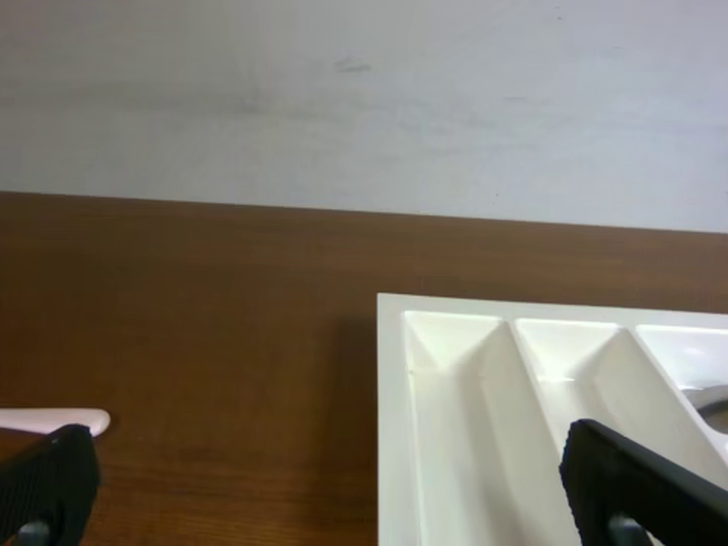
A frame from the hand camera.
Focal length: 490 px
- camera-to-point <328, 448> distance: 30.3 cm.
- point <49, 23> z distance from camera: 52.1 cm.
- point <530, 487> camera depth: 28.0 cm.
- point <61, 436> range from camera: 8.2 cm.
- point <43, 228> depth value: 53.6 cm.
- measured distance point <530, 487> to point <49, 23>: 64.1 cm.
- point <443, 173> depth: 59.5 cm.
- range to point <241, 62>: 53.8 cm.
